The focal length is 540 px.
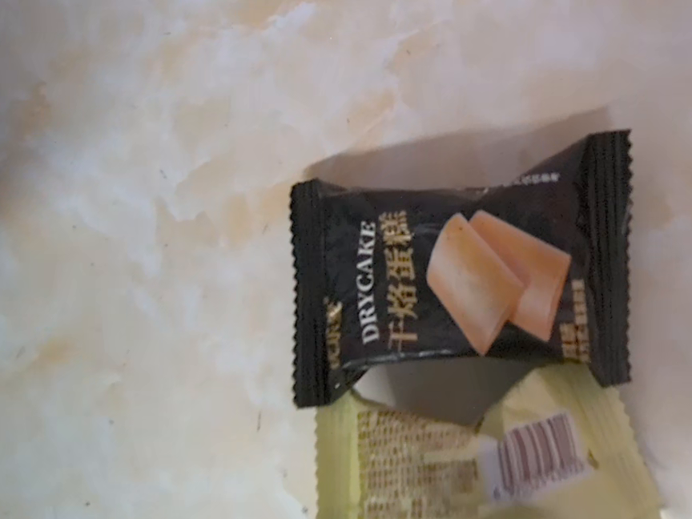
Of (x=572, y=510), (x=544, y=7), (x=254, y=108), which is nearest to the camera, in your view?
(x=572, y=510)

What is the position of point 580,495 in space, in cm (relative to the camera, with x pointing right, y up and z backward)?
(4.9, -4.6, -10.4)

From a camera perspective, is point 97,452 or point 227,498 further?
point 97,452

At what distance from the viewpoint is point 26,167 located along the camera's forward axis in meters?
0.206

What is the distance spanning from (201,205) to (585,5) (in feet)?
0.398

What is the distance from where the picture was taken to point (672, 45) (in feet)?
0.387

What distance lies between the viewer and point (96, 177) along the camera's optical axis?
19.4 centimetres

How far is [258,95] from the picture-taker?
0.169 m

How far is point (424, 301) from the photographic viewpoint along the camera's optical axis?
12.4 centimetres

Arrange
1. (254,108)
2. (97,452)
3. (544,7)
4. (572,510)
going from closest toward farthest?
(572,510) < (544,7) < (254,108) < (97,452)

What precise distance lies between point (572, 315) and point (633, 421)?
0.035 metres

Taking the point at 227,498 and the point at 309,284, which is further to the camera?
the point at 227,498

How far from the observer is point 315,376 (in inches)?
5.52

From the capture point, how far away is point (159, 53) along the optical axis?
0.602ft

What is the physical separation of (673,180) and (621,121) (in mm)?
19

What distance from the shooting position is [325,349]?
141mm

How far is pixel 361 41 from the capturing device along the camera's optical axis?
0.154 m

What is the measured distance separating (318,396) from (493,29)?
9.9cm

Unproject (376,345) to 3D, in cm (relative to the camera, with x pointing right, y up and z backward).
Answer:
(0.8, -1.9, -12.9)

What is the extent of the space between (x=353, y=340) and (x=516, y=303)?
0.133 ft

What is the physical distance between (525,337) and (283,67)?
0.102 m

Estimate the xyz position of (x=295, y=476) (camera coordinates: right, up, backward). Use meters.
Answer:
(-0.013, -0.059, -0.163)

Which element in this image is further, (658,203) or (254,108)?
(254,108)
